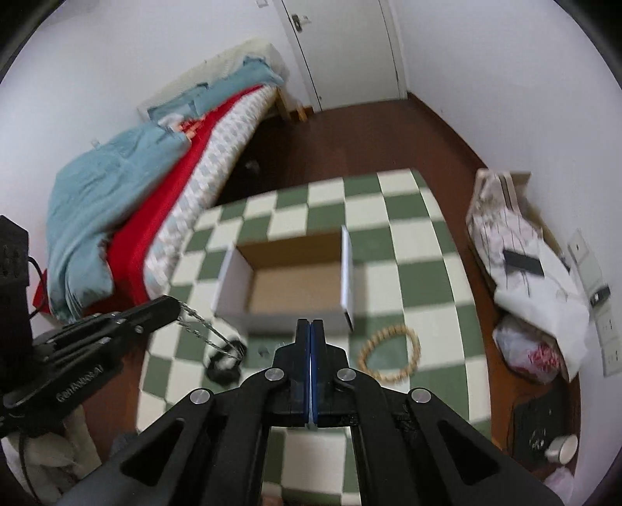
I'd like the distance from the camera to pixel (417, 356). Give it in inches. 9.9 inches
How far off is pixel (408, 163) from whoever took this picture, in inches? 45.5 inches
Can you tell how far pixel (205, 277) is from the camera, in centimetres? 43.5 centimetres
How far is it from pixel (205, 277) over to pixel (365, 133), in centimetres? 151.4 centimetres
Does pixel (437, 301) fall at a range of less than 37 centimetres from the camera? yes
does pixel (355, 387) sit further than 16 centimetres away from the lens no
